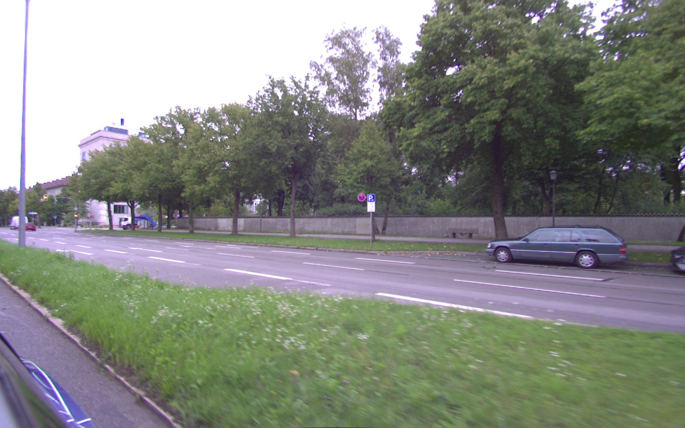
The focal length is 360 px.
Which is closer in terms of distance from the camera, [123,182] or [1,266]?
[1,266]

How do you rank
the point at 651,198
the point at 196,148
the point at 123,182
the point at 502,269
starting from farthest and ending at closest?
the point at 123,182, the point at 196,148, the point at 651,198, the point at 502,269

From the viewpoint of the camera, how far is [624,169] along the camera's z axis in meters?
24.8

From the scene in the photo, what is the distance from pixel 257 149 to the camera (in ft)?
84.9

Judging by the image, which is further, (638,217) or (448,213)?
(448,213)

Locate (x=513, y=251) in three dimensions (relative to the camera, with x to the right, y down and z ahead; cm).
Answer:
(696, 149, 1408)

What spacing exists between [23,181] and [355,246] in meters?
15.1

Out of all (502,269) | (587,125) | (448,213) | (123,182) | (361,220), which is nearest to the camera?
(502,269)

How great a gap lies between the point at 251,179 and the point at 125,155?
71.5 ft

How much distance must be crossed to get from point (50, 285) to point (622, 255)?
52.3 ft

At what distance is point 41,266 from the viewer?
8.84 m

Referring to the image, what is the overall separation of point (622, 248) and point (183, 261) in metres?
15.6

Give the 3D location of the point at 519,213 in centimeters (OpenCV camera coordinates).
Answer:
(1510, 5, 2954)

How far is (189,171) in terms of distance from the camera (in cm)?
3075

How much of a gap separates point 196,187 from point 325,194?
30.3 m

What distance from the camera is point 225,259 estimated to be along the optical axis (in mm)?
14765

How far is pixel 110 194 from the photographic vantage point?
44764 millimetres

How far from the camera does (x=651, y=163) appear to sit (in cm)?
2704

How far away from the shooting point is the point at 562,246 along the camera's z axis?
42.7 ft

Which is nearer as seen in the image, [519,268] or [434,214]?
[519,268]

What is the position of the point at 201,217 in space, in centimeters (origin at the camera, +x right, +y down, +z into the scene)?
(-2425, 73, 6374)

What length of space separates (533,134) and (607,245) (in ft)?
17.4

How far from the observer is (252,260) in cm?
1442
